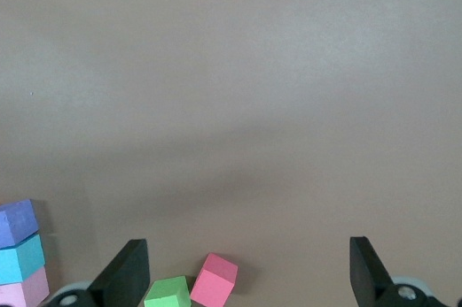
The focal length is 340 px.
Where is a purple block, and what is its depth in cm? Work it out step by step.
Location: (11, 222)
Opposite edges: (5, 205), (14, 245)
Apparent size = sqrt((14 - 5)**2 + (245 - 205)**2) = 41 px
Real size ~ 7.2 cm
Depth = focal length * real size / apparent size = 340 * 7.2 / 41 = 59.7 cm
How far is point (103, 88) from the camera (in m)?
0.609
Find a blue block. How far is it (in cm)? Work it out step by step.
Location: (11, 265)
Opposite edges: (9, 246), (22, 281)
Apparent size = sqrt((22 - 9)**2 + (281 - 246)**2) = 37 px
Real size ~ 6.5 cm
Depth = focal length * real size / apparent size = 340 * 6.5 / 37 = 59.7 cm
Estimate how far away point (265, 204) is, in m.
0.625
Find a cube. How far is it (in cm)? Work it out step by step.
Location: (214, 284)
Opposite edges: (200, 275), (231, 290)
Apparent size = sqrt((231 - 200)**2 + (290 - 275)**2) = 34 px
Real size ~ 5.9 cm
Depth = focal length * real size / apparent size = 340 * 5.9 / 34 = 59.0 cm
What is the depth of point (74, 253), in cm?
64.1
